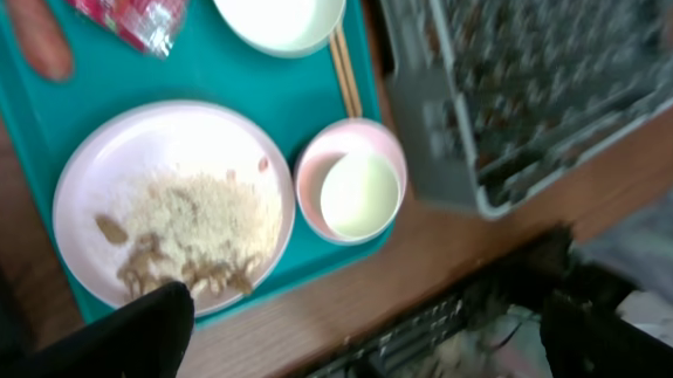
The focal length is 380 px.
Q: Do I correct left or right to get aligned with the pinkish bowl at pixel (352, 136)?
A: Left
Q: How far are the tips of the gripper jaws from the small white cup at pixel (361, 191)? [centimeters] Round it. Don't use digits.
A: Twenty-six centimetres
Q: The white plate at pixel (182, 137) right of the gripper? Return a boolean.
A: False
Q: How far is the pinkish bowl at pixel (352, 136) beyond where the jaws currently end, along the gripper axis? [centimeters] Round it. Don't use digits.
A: Twenty-seven centimetres
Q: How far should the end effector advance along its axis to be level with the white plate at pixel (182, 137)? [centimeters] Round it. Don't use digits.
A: Twenty-three centimetres
